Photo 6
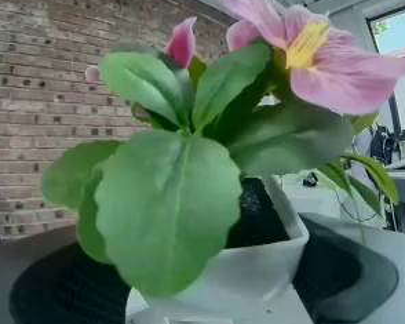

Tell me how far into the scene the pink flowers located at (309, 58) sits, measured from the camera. 6.5cm.
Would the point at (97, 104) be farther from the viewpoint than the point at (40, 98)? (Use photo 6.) Yes.
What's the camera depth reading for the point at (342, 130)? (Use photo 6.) 6.3cm.
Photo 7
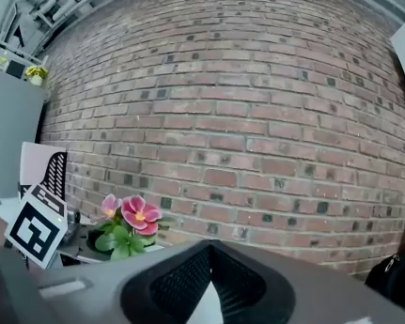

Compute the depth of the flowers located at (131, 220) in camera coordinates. 16.7cm.
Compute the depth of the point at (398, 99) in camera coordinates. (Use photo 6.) 176.5cm.
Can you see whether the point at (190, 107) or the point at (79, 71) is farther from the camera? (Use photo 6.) The point at (79, 71).
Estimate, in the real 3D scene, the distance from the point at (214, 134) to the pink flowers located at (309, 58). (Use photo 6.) 4.6cm.
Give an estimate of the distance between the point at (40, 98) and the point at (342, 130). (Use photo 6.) 122.7cm.
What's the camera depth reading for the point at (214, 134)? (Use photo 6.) 7.2cm.
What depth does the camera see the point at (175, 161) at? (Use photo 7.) 49.2cm.
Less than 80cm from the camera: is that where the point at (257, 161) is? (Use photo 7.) Yes.
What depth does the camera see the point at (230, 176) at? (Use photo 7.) 44.7cm.
